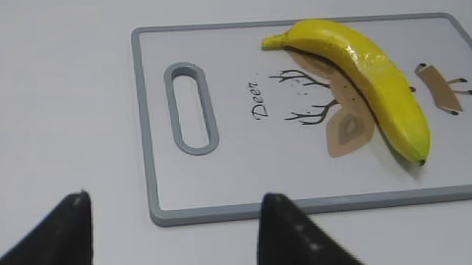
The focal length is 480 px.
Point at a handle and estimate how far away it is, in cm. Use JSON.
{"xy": [186, 69], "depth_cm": 48.5}
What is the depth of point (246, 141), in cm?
42.8
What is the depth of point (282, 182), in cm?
40.1
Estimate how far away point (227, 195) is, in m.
0.392
